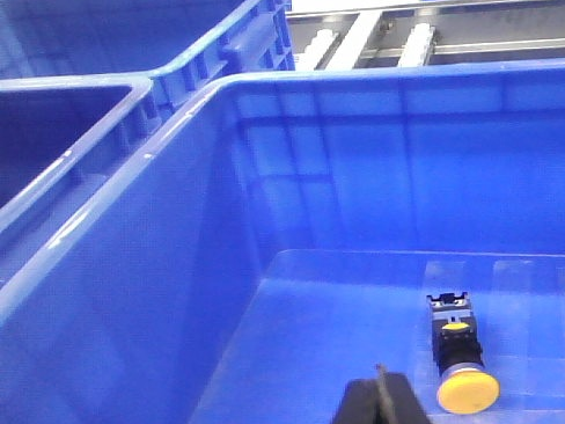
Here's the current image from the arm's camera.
Prompt: Can I get the width of the yellow-capped push button at (469, 392)?
Response: 3.9 centimeters

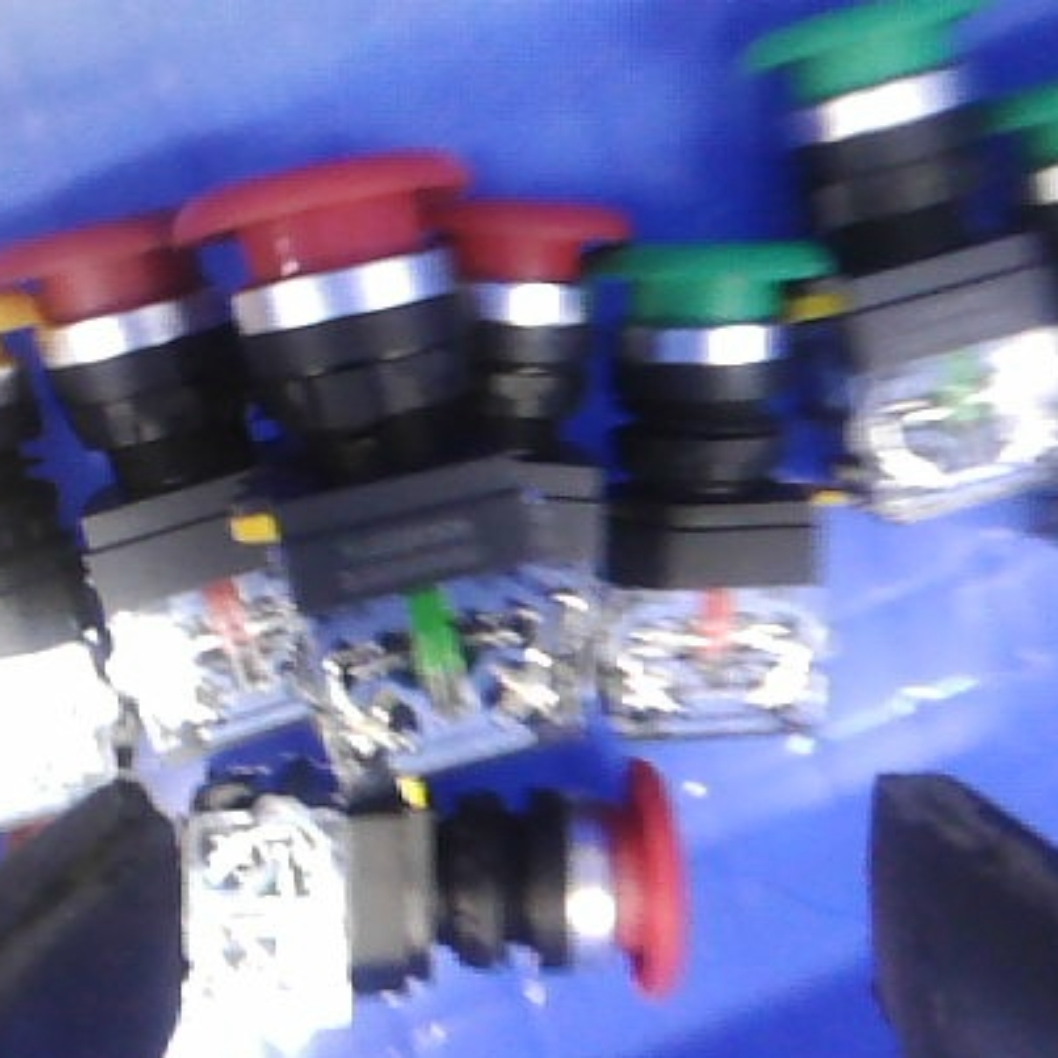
Prompt: Can I get the width of the red button at (326, 216)?
Response: 1.2 centimeters

